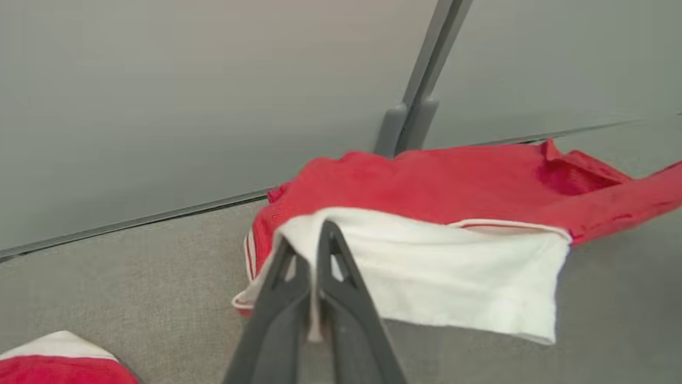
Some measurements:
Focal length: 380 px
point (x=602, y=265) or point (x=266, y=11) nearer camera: point (x=602, y=265)
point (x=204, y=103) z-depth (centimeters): 51.8
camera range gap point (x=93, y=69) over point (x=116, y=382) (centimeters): 18.4
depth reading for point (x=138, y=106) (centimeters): 47.8
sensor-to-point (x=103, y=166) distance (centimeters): 52.7
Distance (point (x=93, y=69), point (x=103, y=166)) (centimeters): 16.3
